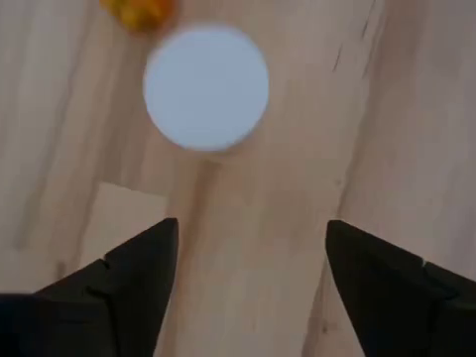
move to the small bottle located at (x=143, y=15) in tool frame (centimeters): left by 6, then up by 8, then forward by 9
the white cap located at (x=204, y=85) horizontal offset from tool tip (centimeters): left by 2
end effector approach distance the white cap located at (x=204, y=85) (centimeters): 2
wrist cam up-down from the gripper axis to the white cap located at (x=204, y=85) (centimeters): up by 5
